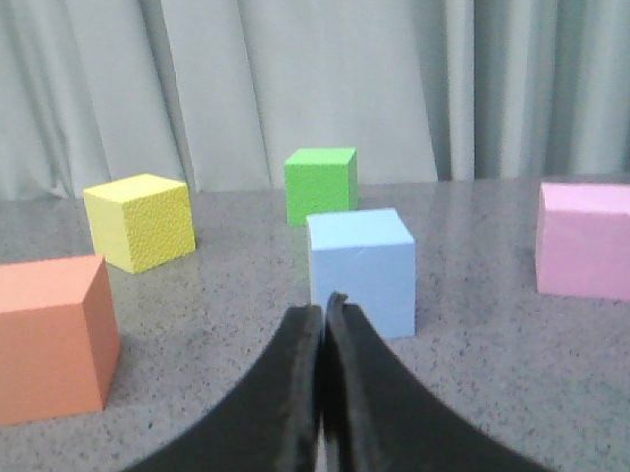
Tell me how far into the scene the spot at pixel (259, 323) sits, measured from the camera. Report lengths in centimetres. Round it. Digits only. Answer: 36
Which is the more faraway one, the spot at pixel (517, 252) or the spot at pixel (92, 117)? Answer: spot at pixel (92, 117)
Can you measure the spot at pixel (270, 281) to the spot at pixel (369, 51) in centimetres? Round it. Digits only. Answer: 31
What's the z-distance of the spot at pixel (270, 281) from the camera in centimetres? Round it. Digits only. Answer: 42
